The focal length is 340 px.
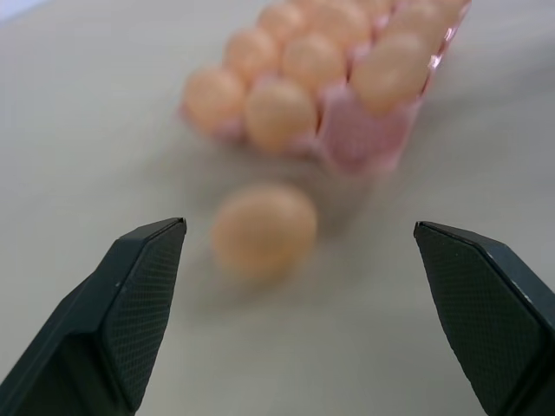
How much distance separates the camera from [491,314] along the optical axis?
67mm

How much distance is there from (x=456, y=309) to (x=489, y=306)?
0.01 meters

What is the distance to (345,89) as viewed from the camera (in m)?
0.17

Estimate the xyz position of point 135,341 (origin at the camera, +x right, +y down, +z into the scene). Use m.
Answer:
(-0.028, 0.026, 0.067)

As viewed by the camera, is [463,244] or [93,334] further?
[463,244]

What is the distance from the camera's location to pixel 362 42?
194mm

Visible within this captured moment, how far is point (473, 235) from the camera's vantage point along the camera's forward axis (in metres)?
0.08

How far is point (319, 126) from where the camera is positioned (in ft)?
0.57

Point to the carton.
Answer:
[364, 139]

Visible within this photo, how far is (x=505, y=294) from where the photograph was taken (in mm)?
64

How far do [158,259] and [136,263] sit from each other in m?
0.01

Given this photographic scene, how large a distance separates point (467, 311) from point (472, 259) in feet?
0.04

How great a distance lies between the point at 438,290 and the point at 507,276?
26 millimetres

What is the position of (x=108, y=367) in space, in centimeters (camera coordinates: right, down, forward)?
(-2.9, 2.7, 5.9)

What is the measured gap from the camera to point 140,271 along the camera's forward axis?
0.07 meters

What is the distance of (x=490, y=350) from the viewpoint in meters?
0.07

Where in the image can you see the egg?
(264, 229)
